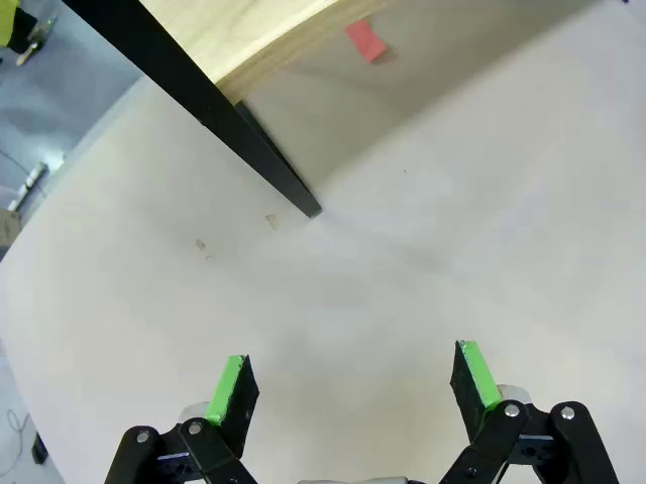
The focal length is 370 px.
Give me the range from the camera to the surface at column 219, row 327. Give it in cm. 25.6cm.
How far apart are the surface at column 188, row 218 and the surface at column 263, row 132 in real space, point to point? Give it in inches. 3.5in.
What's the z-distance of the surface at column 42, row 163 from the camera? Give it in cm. 150.8cm.
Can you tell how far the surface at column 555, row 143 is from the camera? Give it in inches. 9.0in.
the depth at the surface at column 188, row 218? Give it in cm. 27.2cm.
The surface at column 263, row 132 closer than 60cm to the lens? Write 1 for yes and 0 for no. 1
